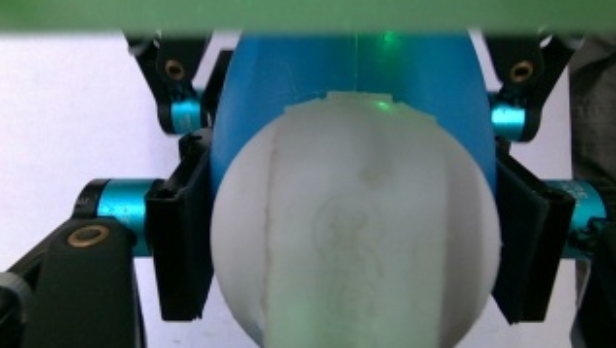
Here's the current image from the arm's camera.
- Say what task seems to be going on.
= Gripping a rounded object
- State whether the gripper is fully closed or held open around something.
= Held open around an object
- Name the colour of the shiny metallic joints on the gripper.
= The shiny metallic joints are teal blue.
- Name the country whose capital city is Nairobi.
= Nairobi is the capital of Kenya.
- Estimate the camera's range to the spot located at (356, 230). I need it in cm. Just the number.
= 5.7
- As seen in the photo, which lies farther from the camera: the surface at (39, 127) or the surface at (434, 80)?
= surface at (39, 127)
